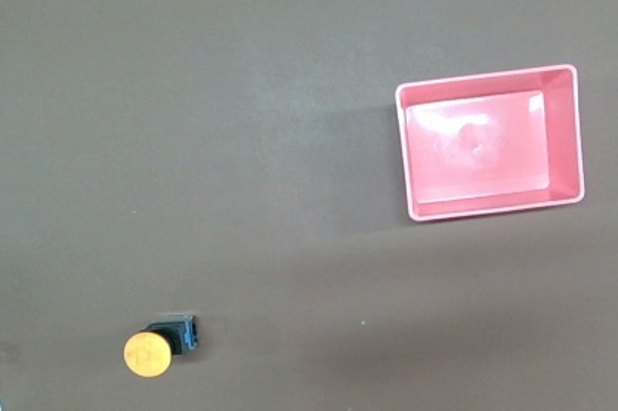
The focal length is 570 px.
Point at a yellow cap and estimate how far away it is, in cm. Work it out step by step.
Pixel: (147, 354)
Endpoints: (124, 354), (170, 354)
Span in the image = 170 − 124 = 46 px
Real span ≈ 3.8 cm
Distance from the camera = focal length × real span / span in the image = 570 × 3.8 / 46 = 47.1 cm
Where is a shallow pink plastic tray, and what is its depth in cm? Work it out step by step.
Pixel: (488, 139)
Endpoints: (403, 153), (578, 133)
Span in the image = √((578 − 403)² + (153 − 133)²) = 176 px
Real span ≈ 15.3 cm
Distance from the camera = focal length × real span / span in the image = 570 × 15.3 / 176 = 49.6 cm
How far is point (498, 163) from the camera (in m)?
0.527
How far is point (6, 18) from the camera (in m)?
0.498
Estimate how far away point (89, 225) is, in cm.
53.0
